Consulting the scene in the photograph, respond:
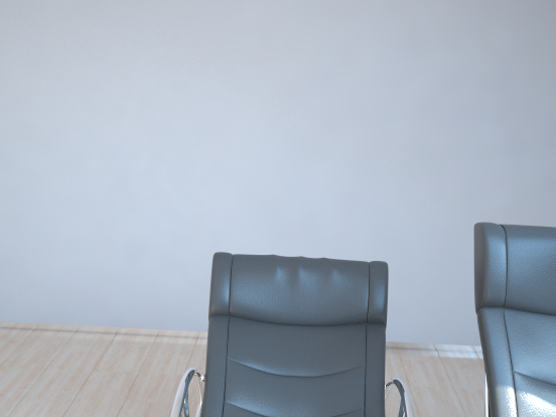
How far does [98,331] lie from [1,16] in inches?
76.7

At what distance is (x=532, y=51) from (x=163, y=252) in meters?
2.52

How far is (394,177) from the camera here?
5.38 meters

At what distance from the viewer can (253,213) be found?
214 inches

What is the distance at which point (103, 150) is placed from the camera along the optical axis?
5.40 metres

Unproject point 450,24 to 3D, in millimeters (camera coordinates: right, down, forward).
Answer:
(1013, -1077, 5208)

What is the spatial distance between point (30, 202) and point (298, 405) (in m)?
2.76

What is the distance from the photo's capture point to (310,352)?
11.5 ft

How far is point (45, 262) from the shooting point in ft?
18.1

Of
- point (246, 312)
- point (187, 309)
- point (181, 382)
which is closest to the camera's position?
point (181, 382)

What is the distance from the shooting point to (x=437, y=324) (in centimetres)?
553

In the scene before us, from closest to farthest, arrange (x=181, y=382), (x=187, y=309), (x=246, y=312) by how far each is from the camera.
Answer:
1. (x=181, y=382)
2. (x=246, y=312)
3. (x=187, y=309)

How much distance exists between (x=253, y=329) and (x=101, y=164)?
86.4 inches

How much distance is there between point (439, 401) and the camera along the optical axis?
473 centimetres

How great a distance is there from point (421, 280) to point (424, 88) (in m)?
1.18

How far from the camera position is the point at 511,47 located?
5.22 m

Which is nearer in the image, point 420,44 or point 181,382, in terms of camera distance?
point 181,382

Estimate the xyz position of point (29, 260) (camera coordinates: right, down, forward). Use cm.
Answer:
(-150, 32, 552)

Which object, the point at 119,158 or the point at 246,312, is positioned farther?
the point at 119,158

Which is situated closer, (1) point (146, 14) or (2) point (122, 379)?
(2) point (122, 379)

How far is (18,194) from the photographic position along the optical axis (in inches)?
215

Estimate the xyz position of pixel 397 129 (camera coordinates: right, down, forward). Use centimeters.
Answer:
(72, -47, 533)

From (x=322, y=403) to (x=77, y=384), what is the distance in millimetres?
1895
